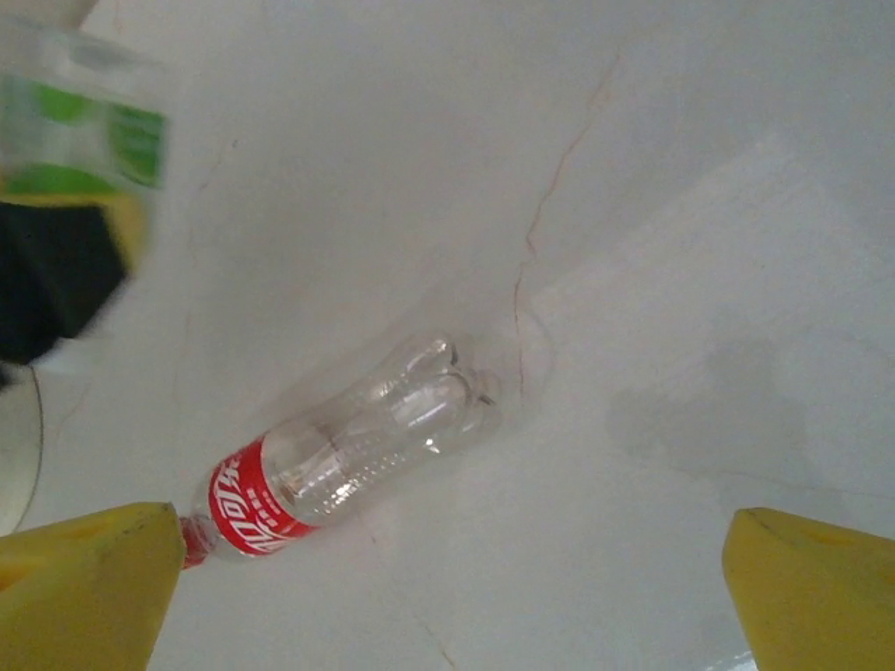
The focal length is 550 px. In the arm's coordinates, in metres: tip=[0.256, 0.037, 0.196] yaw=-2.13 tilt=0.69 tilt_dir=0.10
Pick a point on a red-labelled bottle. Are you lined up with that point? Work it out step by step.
Red-labelled bottle: pixel (378, 434)
Spot straight below the gripper: (629, 431)
Offset right in the picture ≈ -0.109 m
Offset up in the picture ≈ -0.003 m
Picture right, in the arm's axes = (cos(yaw), sin(yaw)) = (cos(-2.13), sin(-2.13)) = (-0.531, -0.848)
Picture up, in the arm's axes = (-sin(yaw), cos(yaw)) = (0.848, -0.531)
Move = offset right · picture right + offset up · picture up = -0.109 · (-0.531, -0.848) + (-0.003) · (0.848, -0.531) = (0.055, 0.094) m
Target = tip + move = (0.256, 0.037) + (0.055, 0.094) = (0.311, 0.131) m
Distance to move = √(0.055² + 0.094²) = 0.109 m
Lined up (within 0.02 m)? 0.109 ≥ 0.02, so no
